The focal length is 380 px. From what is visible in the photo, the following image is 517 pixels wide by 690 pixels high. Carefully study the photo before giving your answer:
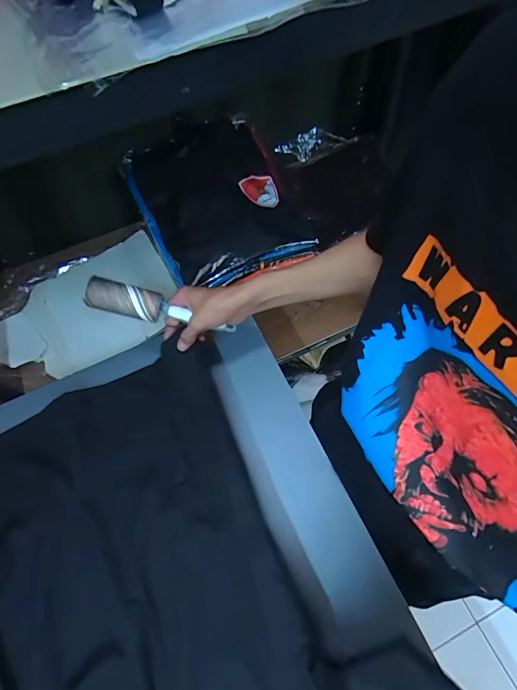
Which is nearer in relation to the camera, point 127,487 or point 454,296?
point 454,296

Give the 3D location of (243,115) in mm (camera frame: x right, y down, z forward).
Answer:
(-32, -479, 792)

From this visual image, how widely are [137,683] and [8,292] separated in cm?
71.8

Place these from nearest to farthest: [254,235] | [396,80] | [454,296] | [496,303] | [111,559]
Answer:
[496,303], [454,296], [111,559], [254,235], [396,80]

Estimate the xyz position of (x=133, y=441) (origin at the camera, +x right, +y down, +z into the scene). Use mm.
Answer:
(-188, 145, 571)

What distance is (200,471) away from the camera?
1.872 ft

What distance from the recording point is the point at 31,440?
22.77 inches

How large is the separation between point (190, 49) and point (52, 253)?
2.156ft

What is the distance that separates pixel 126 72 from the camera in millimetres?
309

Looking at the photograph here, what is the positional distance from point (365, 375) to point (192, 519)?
0.333 m

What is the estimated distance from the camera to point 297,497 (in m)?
0.577

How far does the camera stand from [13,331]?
0.729m

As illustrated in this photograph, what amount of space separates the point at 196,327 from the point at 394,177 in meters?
0.575

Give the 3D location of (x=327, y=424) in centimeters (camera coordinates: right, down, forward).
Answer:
(9.8, 11.3, 53.9)

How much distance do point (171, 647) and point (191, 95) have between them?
2.072 ft

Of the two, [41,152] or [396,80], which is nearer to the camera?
[41,152]

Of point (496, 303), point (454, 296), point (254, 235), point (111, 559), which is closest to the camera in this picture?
point (496, 303)

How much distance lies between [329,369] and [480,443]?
120.7cm

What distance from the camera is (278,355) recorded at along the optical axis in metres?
1.148

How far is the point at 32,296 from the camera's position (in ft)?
2.579

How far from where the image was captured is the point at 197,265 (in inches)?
26.40

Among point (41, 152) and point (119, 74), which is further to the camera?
point (41, 152)

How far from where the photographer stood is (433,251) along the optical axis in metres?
0.311
